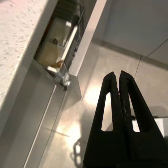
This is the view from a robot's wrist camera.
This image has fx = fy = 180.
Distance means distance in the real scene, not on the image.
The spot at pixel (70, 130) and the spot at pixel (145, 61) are 660 mm apart.
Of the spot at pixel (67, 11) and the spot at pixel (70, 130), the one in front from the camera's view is the spot at pixel (67, 11).
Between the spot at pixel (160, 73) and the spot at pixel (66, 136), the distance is 737 mm.
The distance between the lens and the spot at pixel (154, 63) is 1132 mm.
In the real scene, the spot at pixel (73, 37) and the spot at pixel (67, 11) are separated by 85 mm, point to point.
